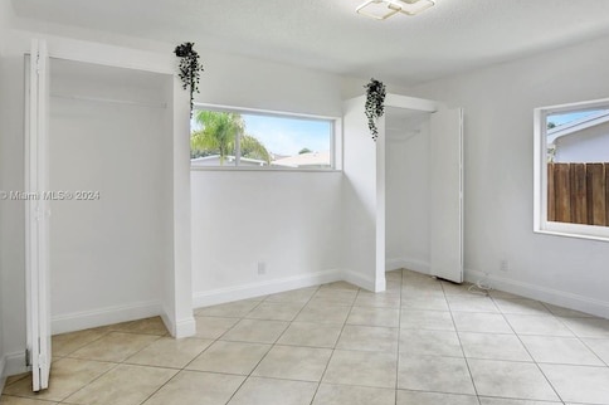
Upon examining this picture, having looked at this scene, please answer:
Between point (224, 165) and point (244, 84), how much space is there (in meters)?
0.87

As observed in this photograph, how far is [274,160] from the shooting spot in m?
4.42

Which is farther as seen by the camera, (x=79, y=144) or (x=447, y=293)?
(x=447, y=293)

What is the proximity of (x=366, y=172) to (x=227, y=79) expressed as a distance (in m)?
1.78

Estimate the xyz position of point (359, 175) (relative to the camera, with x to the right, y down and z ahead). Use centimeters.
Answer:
(65, -32, 450)

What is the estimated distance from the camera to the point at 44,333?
250 centimetres

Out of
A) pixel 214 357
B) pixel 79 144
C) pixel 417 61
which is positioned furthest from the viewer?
pixel 417 61

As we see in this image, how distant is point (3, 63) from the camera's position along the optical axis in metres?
2.80

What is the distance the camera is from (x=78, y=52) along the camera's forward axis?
2801 millimetres

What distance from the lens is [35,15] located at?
3208mm

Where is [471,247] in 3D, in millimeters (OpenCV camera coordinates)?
(2029, 541, 4545)

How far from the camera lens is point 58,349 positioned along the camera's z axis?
3.15 m

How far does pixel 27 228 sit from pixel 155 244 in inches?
52.5

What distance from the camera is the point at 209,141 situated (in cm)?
404

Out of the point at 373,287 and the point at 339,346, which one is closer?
the point at 339,346

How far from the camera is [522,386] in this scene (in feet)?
7.50

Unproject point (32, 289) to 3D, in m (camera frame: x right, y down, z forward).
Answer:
(-1.58, 0.51, 2.46)

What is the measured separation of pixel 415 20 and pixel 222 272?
9.75 ft

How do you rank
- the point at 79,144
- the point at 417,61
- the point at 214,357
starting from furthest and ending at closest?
the point at 417,61
the point at 79,144
the point at 214,357

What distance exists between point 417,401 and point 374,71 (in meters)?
3.58

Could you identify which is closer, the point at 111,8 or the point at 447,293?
the point at 111,8

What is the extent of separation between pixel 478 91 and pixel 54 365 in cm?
474

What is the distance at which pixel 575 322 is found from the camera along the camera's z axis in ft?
10.6
